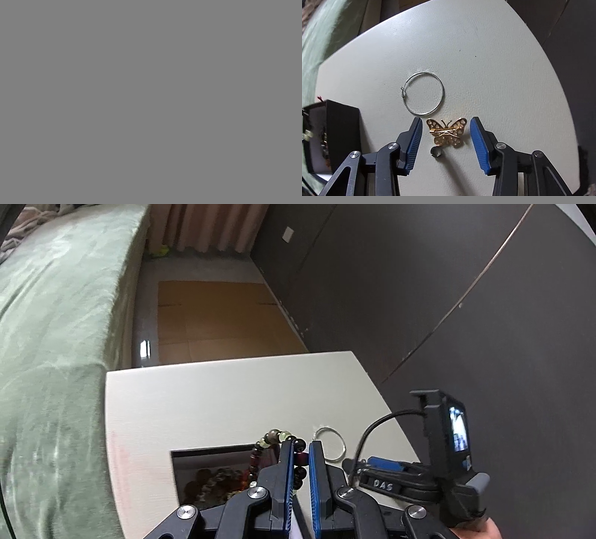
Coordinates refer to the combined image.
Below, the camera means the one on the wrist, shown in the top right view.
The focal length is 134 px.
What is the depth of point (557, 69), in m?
0.430
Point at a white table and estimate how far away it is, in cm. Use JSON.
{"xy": [485, 46], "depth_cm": 14.9}
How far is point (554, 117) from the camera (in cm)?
10.5
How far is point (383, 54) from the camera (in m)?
0.182
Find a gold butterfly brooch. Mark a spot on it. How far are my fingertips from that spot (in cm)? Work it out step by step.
Where the fingertips would meet: at (445, 124), depth ≈ 12.9 cm
Gold butterfly brooch: at (447, 132), depth ≈ 12.7 cm
Ahead = object depth − fingertip depth = 12.7 − 12.9 = -0.2 cm
Right of the fingertips ≈ 0.2 cm
Down from the fingertips ≈ 0.9 cm
Straight-line distance = √(ahead² + right² + down²) = √((-0.2)² + 0.2² + 0.9²) = 0.9 cm
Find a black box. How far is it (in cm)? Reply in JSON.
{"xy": [334, 132], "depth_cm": 10.8}
